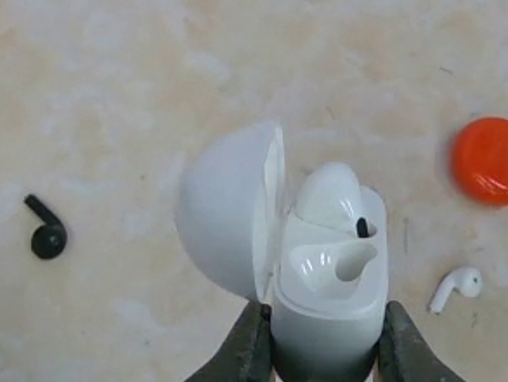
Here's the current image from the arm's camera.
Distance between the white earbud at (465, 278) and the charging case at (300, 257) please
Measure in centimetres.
24.1 centimetres
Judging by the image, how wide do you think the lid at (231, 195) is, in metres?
0.018 metres
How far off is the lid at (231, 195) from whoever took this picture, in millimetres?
115 millimetres
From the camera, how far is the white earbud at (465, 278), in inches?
13.6 inches
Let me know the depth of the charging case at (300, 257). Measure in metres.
0.118 metres
